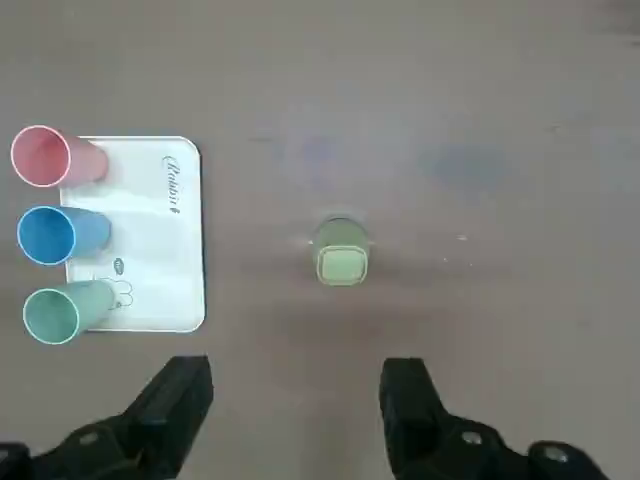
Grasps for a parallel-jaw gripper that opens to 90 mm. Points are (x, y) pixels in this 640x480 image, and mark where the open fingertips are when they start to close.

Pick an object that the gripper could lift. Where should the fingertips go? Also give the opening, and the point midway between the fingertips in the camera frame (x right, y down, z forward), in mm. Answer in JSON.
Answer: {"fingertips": [[50, 282], [80, 338]], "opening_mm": 90, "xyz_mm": [-365, 95, 544]}

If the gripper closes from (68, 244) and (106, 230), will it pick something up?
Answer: Yes

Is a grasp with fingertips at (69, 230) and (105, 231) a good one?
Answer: Yes

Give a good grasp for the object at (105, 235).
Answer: [[78, 201], [81, 263]]

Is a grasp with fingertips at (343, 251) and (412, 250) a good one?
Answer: No

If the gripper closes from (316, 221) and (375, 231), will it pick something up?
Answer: No

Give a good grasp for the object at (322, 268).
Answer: [[307, 259], [376, 260]]

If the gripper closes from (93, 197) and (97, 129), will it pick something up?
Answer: No

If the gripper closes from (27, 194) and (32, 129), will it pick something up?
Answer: No

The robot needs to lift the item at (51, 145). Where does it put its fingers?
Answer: [[56, 191], [58, 124]]

